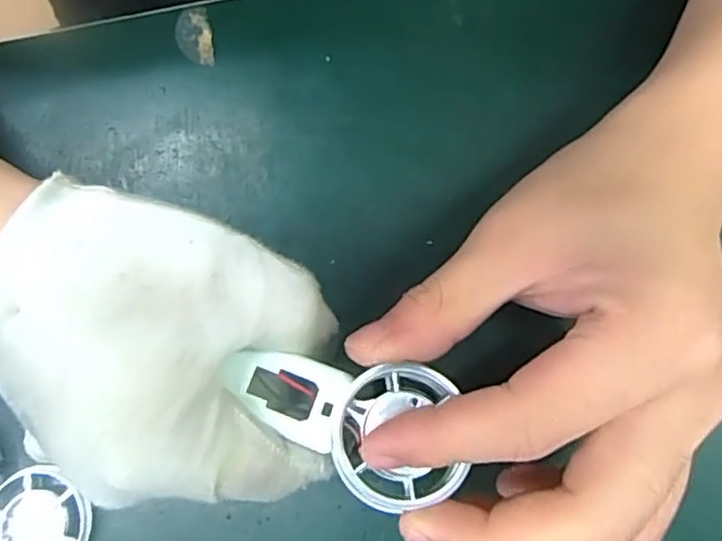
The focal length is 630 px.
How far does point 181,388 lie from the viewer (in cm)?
16.3

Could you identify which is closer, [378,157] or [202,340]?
[202,340]

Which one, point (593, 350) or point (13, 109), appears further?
point (13, 109)

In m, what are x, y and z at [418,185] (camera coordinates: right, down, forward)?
(0.025, -0.037, 0.270)

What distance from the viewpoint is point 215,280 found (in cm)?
16.8

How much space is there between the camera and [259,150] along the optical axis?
272mm

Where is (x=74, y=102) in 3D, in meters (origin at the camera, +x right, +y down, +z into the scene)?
(-0.131, -0.076, 0.275)

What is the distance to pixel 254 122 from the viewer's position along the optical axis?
0.274 metres

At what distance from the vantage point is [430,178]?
0.270 metres

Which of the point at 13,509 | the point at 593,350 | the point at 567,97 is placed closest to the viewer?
the point at 593,350

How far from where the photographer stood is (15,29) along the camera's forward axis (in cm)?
71.9

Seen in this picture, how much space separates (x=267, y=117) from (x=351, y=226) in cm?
6.2

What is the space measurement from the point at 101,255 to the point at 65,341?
0.077 feet

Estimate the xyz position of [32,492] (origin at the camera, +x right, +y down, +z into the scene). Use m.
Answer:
(-0.120, 0.081, 0.233)

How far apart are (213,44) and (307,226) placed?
0.096m

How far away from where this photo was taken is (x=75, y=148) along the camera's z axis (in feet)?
0.884

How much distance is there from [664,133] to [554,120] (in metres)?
0.071

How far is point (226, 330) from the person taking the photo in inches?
6.68

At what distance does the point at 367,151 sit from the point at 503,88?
6.7cm

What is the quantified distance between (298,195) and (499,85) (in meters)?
0.101

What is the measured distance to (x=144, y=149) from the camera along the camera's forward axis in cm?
26.9

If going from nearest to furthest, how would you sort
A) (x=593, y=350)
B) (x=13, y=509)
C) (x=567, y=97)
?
(x=593, y=350)
(x=13, y=509)
(x=567, y=97)

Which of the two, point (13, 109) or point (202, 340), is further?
point (13, 109)
